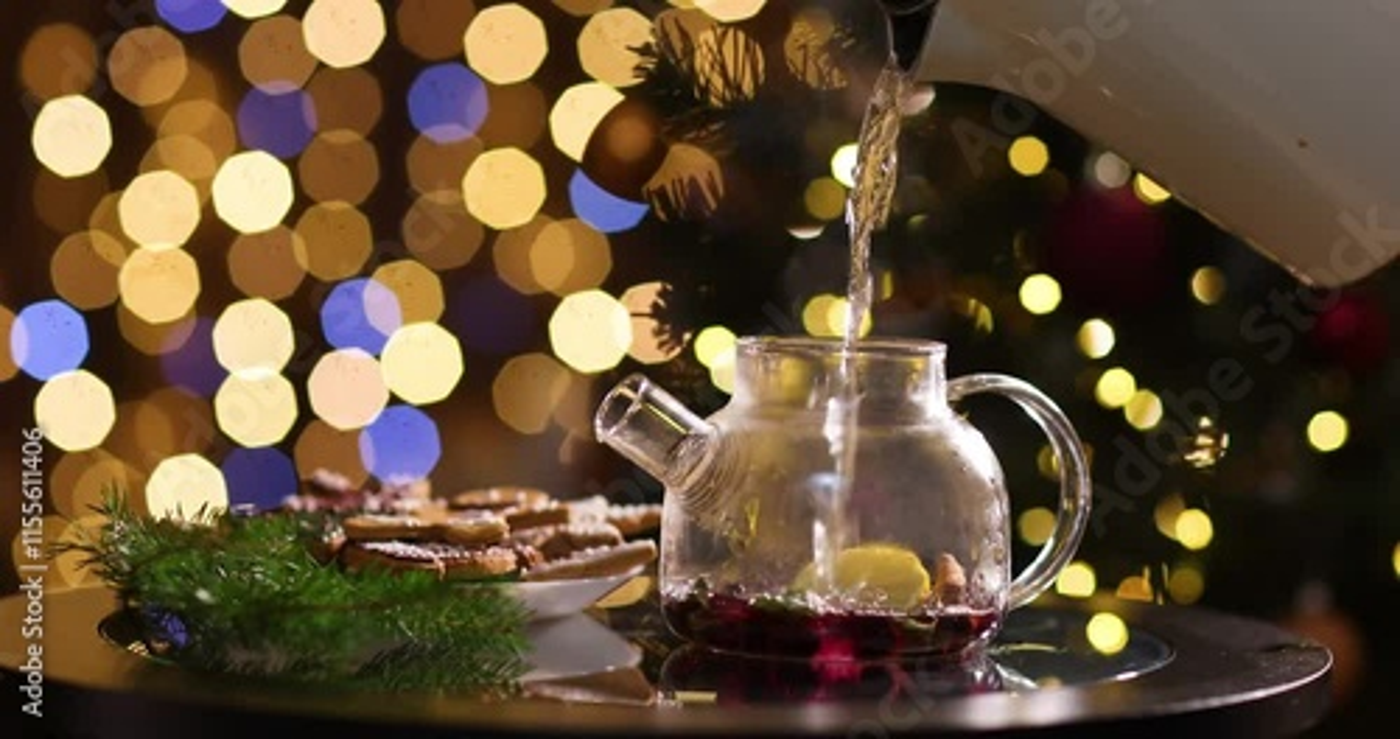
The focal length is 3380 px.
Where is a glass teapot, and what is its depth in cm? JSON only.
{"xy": [841, 510], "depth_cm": 135.1}
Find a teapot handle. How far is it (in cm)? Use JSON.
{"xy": [1065, 480], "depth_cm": 142.4}
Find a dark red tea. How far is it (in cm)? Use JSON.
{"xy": [824, 628], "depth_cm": 133.5}
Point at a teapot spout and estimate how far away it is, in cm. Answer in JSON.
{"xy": [656, 432], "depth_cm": 139.0}
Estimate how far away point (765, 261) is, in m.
1.72
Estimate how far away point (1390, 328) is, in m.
1.79
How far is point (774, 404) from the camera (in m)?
1.39
